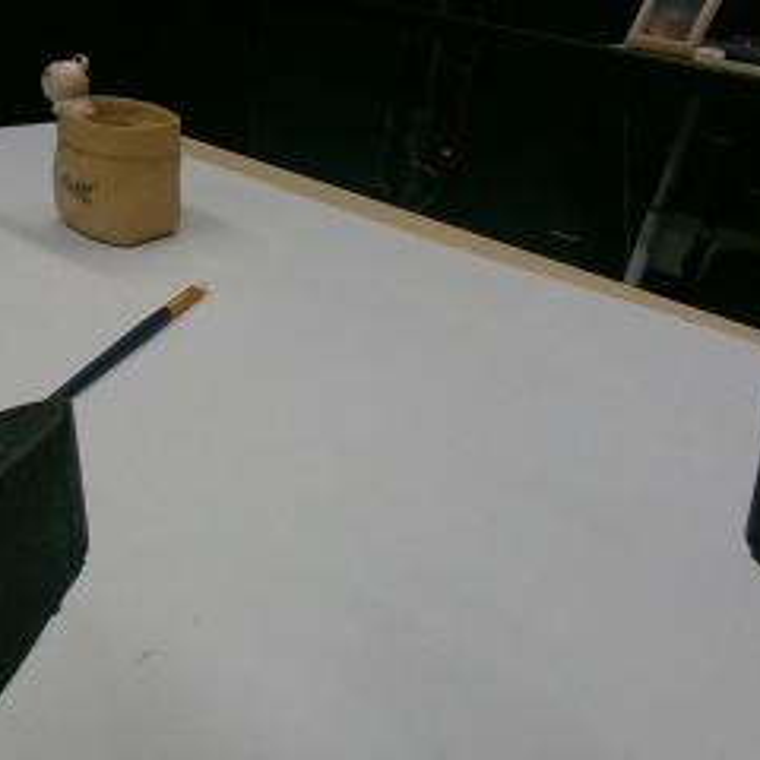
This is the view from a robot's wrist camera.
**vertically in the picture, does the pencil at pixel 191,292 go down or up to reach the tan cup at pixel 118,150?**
up

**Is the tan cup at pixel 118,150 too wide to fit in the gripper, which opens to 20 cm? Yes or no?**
No.

